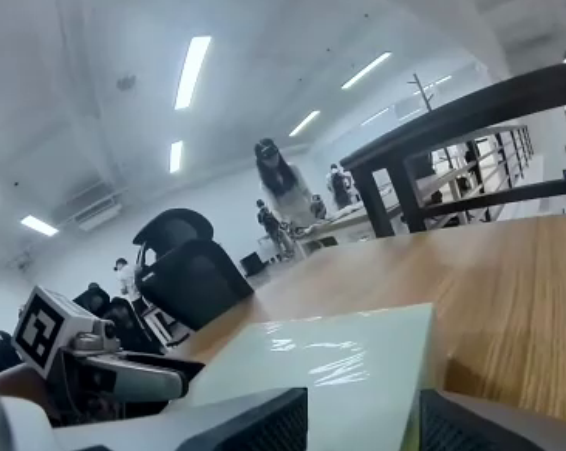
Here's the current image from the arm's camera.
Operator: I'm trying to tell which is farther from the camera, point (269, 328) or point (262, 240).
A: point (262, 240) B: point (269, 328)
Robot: A
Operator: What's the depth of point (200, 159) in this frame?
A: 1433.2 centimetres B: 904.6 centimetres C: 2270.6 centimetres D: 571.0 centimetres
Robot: D
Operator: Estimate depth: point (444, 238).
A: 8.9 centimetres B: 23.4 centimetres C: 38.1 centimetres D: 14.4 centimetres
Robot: C
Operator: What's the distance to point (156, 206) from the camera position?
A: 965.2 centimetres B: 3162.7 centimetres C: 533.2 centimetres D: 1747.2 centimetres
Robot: C
